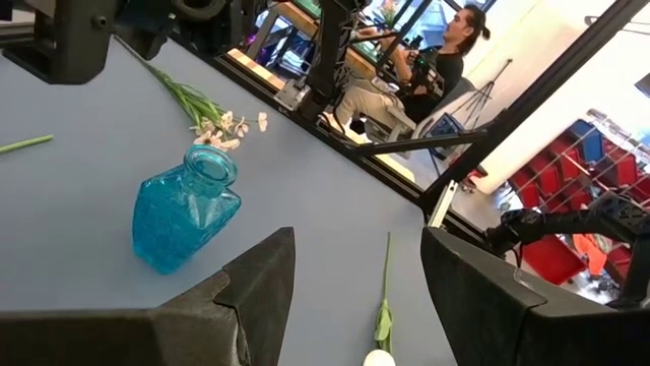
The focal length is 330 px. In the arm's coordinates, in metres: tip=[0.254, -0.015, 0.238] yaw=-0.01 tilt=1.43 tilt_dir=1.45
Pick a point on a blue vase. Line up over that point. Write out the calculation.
Blue vase: pixel (188, 203)
Spot straight below the gripper: below the image
Offset right in the image ≈ -0.057 m
Offset up in the image ≈ 0.139 m
Image right, in the arm's axes = (cos(yaw), sin(yaw)) = (cos(-0.01), sin(-0.01)) = (1.000, -0.010)
Image up, in the arm's axes = (-sin(yaw), cos(yaw)) = (0.010, 1.000)
Move = offset right · image right + offset up · image up = -0.057 · (1.000, -0.010) + 0.139 · (0.010, 1.000) = (-0.056, 0.140) m
Target = tip + move = (0.254, -0.015) + (-0.056, 0.140) = (0.198, 0.125) m
Distance to move = √((-0.056)² + 0.140²) = 0.151 m
Lined up already (within 0.02 m)? 0.151 ≥ 0.02, so no
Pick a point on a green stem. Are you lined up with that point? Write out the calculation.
Green stem: pixel (39, 140)
Spot straight below the gripper: below the image
Offset right in the image ≈ -0.221 m
Offset up in the image ≈ 0.234 m
Image right, in the arm's axes = (cos(yaw), sin(yaw)) = (cos(-0.01), sin(-0.01)) = (1.000, -0.010)
Image up, in the arm's axes = (-sin(yaw), cos(yaw)) = (0.010, 1.000)
Move = offset right · image right + offset up · image up = -0.221 · (1.000, -0.010) + 0.234 · (0.010, 1.000) = (-0.219, 0.236) m
Target = tip + move = (0.254, -0.015) + (-0.219, 0.236) = (0.035, 0.221) m
Distance to move = √((-0.219)² + 0.236²) = 0.322 m
Lined up (within 0.02 m)? 0.322 ≥ 0.02, so no
